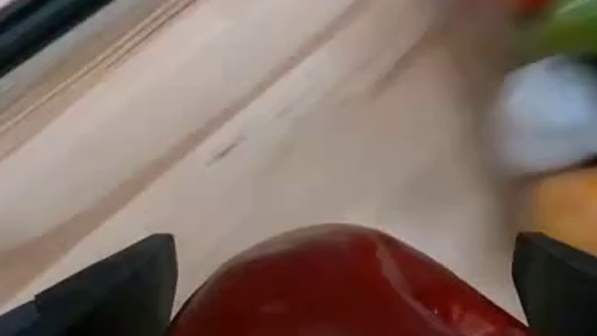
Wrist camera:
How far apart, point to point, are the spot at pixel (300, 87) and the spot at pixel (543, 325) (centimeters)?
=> 21.4 cm
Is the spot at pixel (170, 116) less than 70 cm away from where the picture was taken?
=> yes
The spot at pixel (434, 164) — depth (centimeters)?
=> 28.9 cm
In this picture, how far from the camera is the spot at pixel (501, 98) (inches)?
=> 10.4 in
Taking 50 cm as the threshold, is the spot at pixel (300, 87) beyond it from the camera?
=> no
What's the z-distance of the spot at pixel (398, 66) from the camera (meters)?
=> 0.302 m
